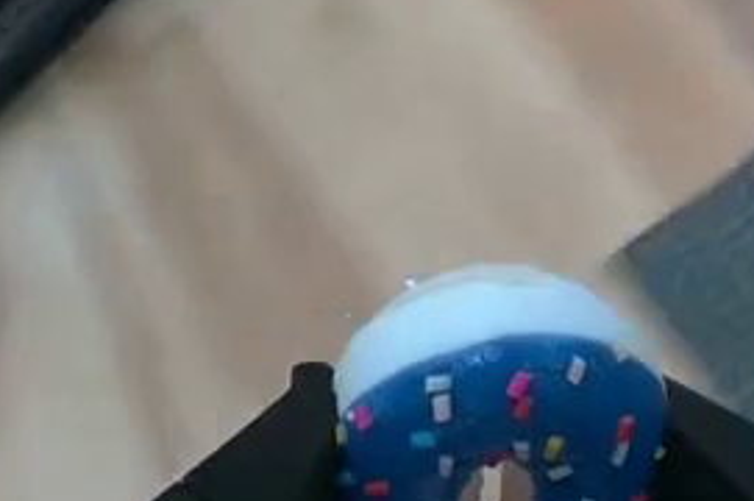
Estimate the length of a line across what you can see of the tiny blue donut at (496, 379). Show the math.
Real size: about 3.0 cm
Opposite edges: (344, 491), (650, 481)
Apparent size = sqrt((650 - 344)^2 + (491 - 481)^2) = 306 px
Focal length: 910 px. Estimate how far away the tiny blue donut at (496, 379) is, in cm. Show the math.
Distance from the camera = focal length * real size / apparent size = 910 * 3.0 / 306 = 8.9 cm
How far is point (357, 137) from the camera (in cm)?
31.7
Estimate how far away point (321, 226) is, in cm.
31.4
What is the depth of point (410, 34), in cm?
31.9
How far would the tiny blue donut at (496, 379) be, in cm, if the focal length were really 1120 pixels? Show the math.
Distance from the camera = focal length * real size / apparent size = 1120 * 3.0 / 306 = 11.0 cm
